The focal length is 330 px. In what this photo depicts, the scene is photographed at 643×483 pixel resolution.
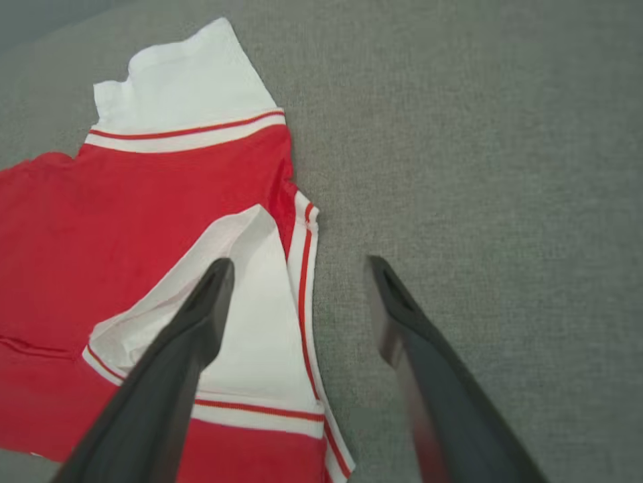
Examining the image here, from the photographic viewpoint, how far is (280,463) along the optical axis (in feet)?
0.570

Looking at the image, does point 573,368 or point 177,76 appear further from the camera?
point 177,76

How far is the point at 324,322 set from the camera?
0.611 ft

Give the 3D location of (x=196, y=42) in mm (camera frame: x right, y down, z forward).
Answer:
(-101, -162, 258)

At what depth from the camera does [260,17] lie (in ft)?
0.835

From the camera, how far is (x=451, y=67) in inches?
8.39

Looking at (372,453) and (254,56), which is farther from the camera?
(254,56)

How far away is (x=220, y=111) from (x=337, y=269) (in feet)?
0.468

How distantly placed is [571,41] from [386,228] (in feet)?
0.517

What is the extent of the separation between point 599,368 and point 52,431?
1.046 feet

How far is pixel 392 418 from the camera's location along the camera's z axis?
17.3 cm

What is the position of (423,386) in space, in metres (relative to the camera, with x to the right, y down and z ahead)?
(0.020, 0.029, 0.068)

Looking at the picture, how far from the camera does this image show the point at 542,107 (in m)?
0.197

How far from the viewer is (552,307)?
6.77 inches

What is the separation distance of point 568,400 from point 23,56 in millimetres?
532

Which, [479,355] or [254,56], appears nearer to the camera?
[479,355]

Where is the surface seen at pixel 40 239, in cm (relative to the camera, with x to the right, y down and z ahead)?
(-21.8, -0.2, 23.3)

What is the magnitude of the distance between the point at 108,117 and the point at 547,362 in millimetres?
333

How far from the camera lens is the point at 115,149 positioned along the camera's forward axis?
0.239m

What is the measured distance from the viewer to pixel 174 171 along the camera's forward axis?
8.83 inches

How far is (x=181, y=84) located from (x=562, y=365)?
0.975ft
